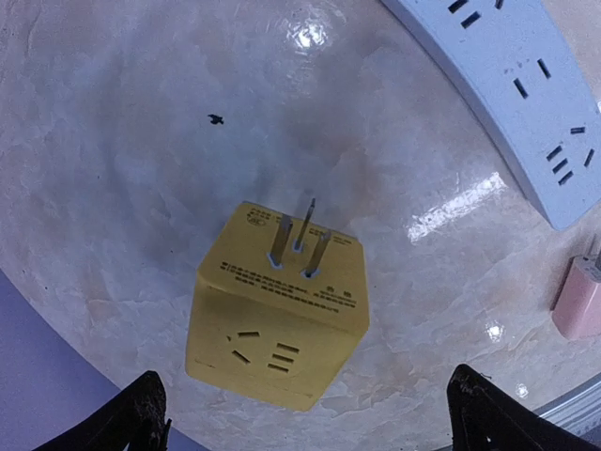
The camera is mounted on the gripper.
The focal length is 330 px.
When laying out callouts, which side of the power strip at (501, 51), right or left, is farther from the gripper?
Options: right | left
right
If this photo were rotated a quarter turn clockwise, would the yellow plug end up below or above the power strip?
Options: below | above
above
